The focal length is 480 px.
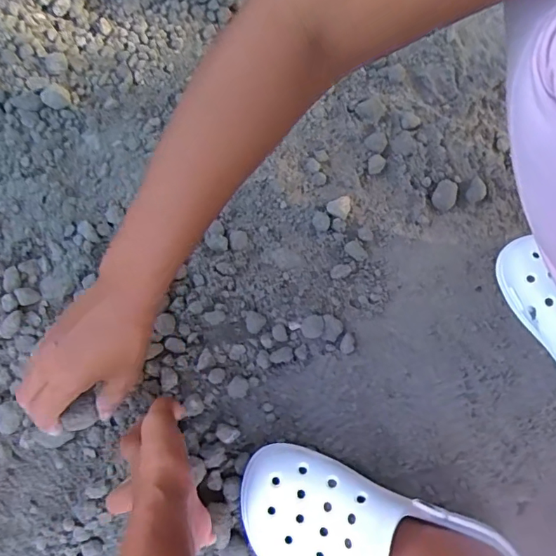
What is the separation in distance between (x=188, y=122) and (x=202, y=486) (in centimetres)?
32.1

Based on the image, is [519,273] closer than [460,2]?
No

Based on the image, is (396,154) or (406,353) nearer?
(406,353)

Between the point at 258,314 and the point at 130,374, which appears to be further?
the point at 258,314

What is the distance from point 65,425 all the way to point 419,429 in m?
0.316

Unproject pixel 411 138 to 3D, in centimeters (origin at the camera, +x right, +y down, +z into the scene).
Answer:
(15.0, -15.6, 54.0)

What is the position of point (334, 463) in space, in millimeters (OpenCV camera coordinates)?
(51, 168, 435)

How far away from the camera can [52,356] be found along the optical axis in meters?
0.361

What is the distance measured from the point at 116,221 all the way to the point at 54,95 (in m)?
0.153

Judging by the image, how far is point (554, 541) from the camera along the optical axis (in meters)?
0.434

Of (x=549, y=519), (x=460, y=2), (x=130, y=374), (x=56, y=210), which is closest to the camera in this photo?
(x=460, y=2)

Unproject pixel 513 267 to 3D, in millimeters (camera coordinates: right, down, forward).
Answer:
(238, -10, 486)

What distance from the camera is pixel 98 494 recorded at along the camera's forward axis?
17.03 inches

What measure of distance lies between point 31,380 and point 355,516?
0.274 metres

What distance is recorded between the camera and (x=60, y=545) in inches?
16.72

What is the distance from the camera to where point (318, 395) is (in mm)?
475

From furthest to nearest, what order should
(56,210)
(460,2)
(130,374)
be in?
(56,210) → (130,374) → (460,2)

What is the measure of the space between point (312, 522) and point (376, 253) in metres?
0.270

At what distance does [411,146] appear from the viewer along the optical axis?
539 millimetres

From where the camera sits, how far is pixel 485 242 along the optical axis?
20.47 inches

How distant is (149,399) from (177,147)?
26.3 cm

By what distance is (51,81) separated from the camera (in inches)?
20.88

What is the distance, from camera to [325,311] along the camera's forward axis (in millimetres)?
490
